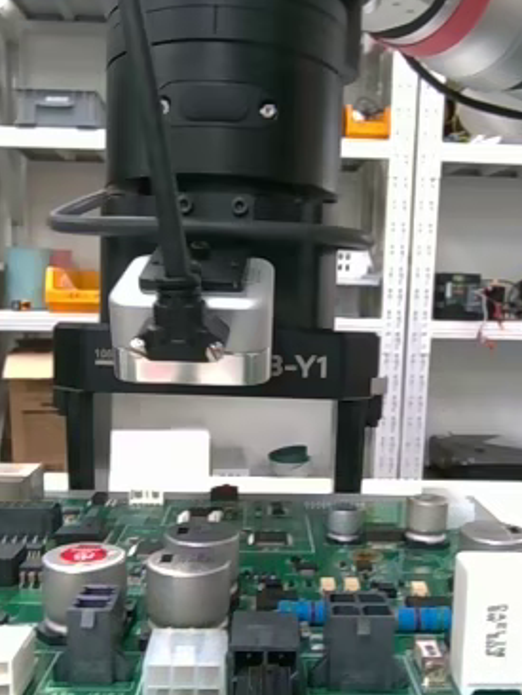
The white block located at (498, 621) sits fifteen centimetres from the camera.
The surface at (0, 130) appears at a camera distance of two hundred thirty-eight centimetres.
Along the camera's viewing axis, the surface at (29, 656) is fourteen centimetres out.
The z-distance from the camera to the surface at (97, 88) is two hundred ninety centimetres.
